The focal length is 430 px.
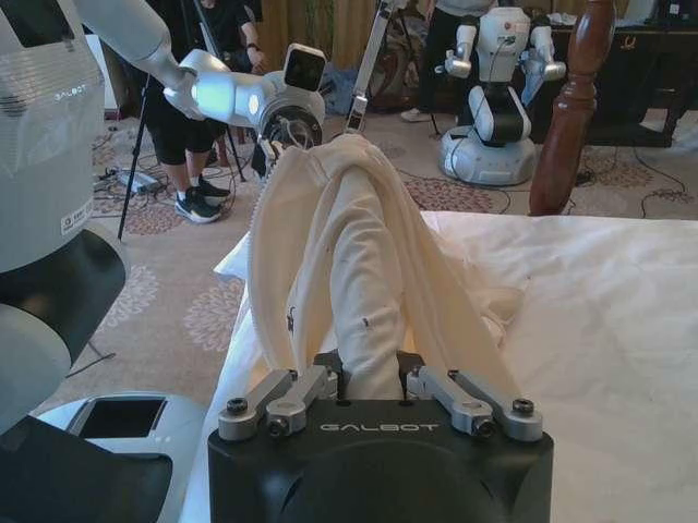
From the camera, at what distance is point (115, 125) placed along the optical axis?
3.274 m

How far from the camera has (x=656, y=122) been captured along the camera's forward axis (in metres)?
3.418

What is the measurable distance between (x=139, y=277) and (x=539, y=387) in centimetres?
163.6

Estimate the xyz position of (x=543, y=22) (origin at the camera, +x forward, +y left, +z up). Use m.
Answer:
(2.423, -1.143, 1.393)

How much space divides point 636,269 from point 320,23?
14.217ft

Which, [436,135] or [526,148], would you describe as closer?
[526,148]

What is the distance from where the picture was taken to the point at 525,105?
2.680 metres

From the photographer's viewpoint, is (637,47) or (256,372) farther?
(637,47)

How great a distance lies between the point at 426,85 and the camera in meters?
3.579

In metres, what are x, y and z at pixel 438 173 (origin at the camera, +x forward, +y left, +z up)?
(2.682, -0.595, 0.573)

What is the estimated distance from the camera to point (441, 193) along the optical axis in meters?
2.453

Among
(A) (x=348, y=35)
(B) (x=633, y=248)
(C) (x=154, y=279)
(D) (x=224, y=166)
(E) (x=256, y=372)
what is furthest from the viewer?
(A) (x=348, y=35)

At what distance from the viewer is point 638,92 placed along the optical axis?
3150 millimetres

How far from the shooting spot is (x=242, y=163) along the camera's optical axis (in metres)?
2.760

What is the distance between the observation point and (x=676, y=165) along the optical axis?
2.943 m

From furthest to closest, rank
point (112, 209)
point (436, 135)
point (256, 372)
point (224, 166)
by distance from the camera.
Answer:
point (436, 135)
point (224, 166)
point (112, 209)
point (256, 372)

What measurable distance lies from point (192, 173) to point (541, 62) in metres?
2.020

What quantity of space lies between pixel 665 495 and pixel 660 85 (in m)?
3.703

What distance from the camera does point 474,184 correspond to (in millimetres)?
2559

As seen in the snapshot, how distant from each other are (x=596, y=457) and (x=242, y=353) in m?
0.468

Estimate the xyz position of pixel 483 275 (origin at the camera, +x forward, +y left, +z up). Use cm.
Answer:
(76.0, -24.8, -1.8)

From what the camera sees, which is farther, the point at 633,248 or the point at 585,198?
the point at 585,198

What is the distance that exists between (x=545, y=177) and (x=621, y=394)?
0.662 meters
